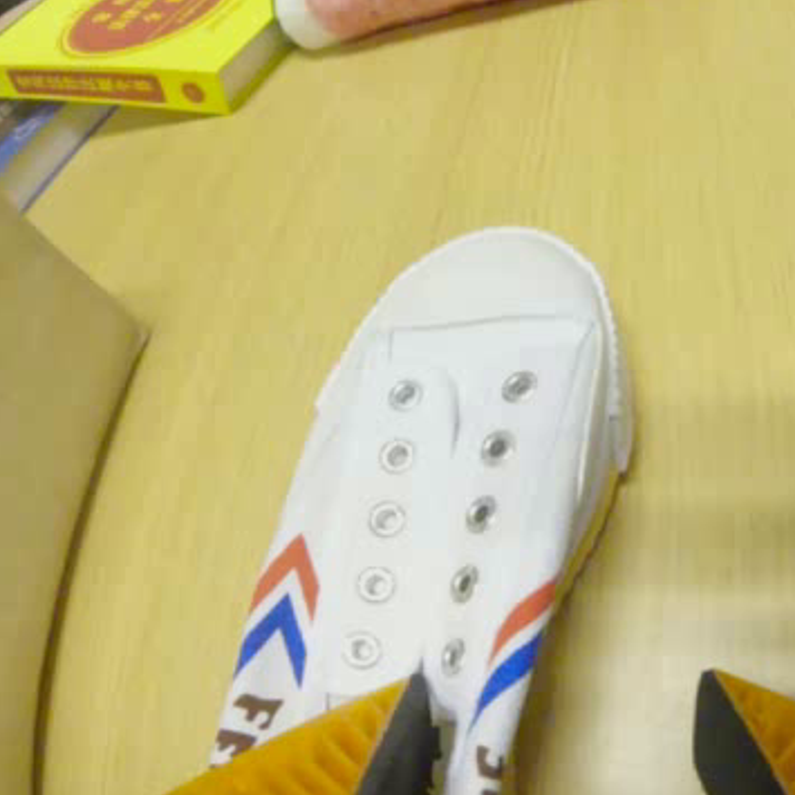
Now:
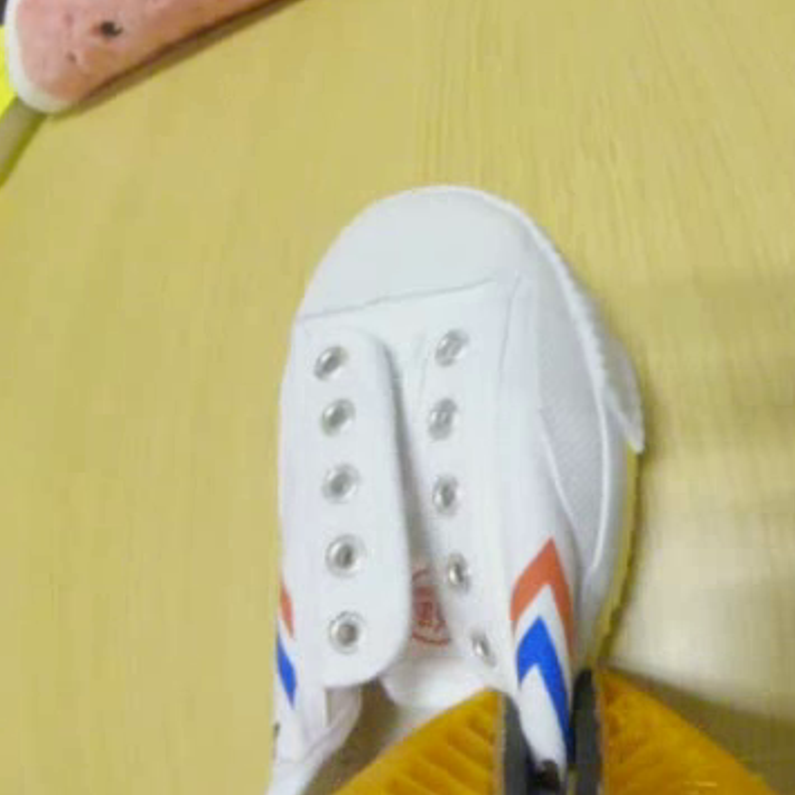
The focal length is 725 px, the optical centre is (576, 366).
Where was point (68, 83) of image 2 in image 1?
[349, 17]
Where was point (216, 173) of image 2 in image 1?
[583, 127]
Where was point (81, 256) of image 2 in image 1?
[389, 184]
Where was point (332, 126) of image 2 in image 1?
[725, 107]
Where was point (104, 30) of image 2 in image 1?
out of view
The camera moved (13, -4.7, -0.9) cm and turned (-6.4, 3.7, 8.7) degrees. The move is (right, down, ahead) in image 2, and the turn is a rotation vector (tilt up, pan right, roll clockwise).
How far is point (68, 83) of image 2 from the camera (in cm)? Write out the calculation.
Match in image 1: (349, 17)
Lens distortion: too large to triangulate
Estimated depth ~ 34.2 cm
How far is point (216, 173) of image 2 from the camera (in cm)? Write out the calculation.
Match in image 1: (583, 127)
Lens distortion: too large to triangulate
Estimated depth ~ 29.3 cm
